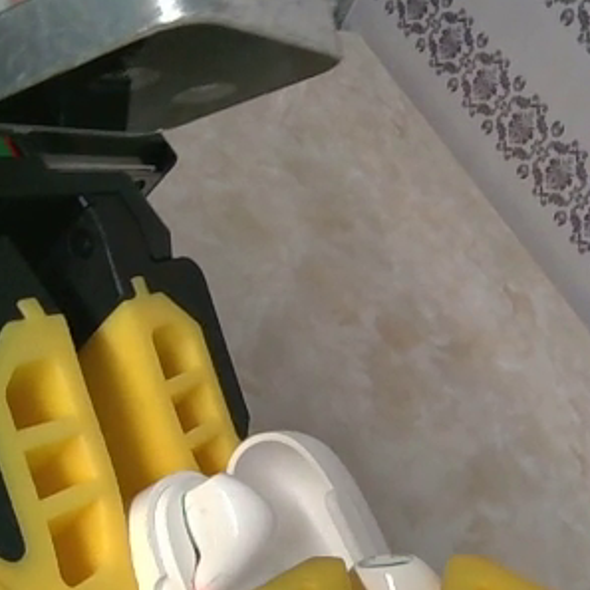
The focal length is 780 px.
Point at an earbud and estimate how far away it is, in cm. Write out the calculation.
Position in the image: (227, 517)
Opposite edges: (194, 542), (271, 533)
Size in the image = √((271 − 194)² + (542 − 533)²) = 78 px
Physical size ≈ 1.2 cm
Distance from the camera = focal length × physical size / size in the image = 780 × 1.2 / 78 = 12.0 cm
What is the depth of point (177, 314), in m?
0.152
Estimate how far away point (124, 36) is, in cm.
8.7
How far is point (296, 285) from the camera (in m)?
0.599
